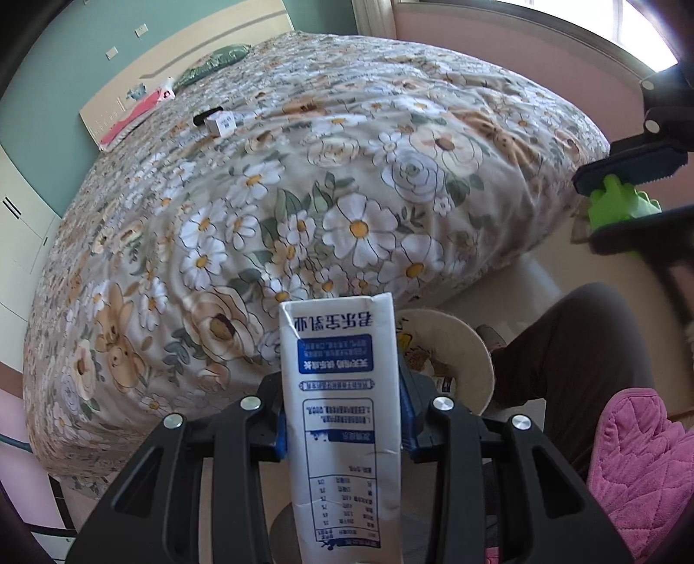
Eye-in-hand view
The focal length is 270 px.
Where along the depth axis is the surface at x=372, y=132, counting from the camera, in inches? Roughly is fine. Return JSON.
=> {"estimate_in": 12}
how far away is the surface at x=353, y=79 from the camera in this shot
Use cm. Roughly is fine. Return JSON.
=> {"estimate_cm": 44}
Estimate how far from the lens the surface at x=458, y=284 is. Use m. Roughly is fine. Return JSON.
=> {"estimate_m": 0.43}
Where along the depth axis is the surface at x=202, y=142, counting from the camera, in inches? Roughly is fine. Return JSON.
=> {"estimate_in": 18}
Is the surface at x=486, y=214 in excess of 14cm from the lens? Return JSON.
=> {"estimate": true}
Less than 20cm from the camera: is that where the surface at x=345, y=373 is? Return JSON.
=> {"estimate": true}
